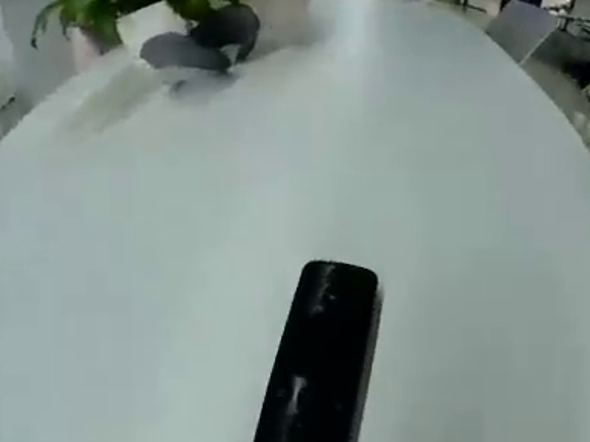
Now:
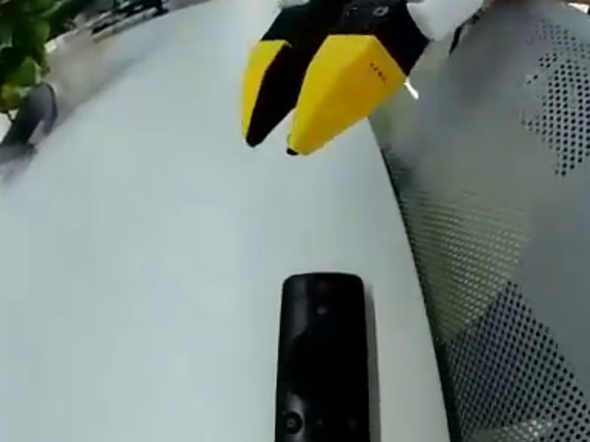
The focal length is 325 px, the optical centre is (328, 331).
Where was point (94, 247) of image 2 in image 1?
[458, 225]
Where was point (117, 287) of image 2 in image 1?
[514, 285]
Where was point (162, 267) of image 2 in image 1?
[552, 283]
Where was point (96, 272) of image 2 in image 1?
[476, 256]
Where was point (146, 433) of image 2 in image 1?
[569, 436]
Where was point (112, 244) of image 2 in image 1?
[485, 233]
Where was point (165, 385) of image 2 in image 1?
[580, 394]
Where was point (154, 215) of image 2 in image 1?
[520, 223]
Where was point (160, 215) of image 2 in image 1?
[527, 226]
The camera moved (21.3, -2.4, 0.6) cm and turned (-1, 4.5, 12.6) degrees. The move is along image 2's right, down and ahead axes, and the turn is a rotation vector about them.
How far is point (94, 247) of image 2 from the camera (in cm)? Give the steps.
Match in image 1: (458, 225)
Lens distortion: too large to triangulate
Depth ≈ 17.9 cm
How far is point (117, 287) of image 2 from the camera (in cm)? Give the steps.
Match in image 1: (514, 285)
Lens distortion: too large to triangulate
Depth ≈ 16.5 cm
